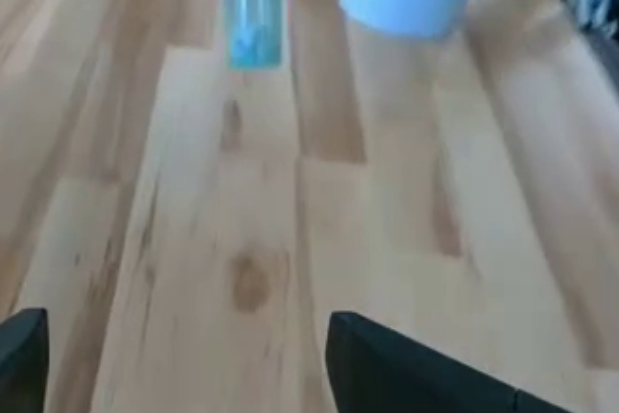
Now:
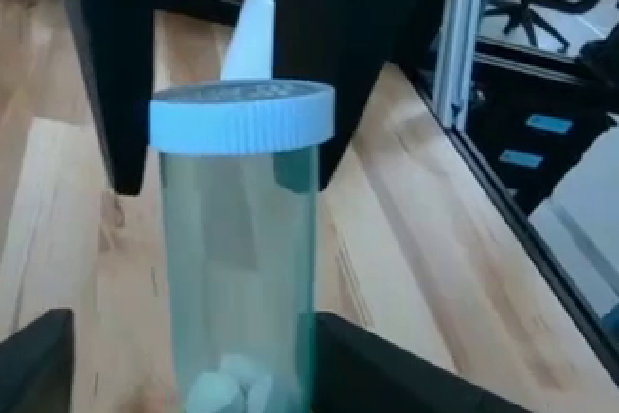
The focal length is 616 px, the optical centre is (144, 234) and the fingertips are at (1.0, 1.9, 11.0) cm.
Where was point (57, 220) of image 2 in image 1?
[187, 127]
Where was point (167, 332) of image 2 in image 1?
[274, 208]
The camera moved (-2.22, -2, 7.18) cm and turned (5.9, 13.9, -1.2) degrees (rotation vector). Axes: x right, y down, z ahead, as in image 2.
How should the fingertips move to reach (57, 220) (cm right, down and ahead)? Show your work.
In image 1: (187, 127)
Lens distortion: small
With the camera's turn undone = (187, 127) rotated by (-5.9, -13.9, 1.2) degrees = (38, 190)
Shift in y = 190 − 220 = -30 px
Pixels from centre = 190 − 234 = -44 px
Depth = (focal length × move down − pixels from centre × move ahead) ÷ shift = (616 × (-2) − (-44) × 7.18) ÷ (-30) = (-1232 − (-315.92)) ÷ (-30) = -916.08 ÷ (-30) = 30.5 cm
Right of the camera = (x − centre x) × depth ÷ focal length = (57 − 144) × 30.5 ÷ 616 = -4.3 cm
Down from the camera = (y − centre y) × depth ÷ focal length = (220 − 234) × 30.5 ÷ 616 = -0.7 cm
Offset = (right, down, depth) − fingertips = (-4.3, -0.7, 30.5) − (1.0, 1.9, 11.0) = (-5.3, -2.6, 19.5) cm
Between the fingers? no
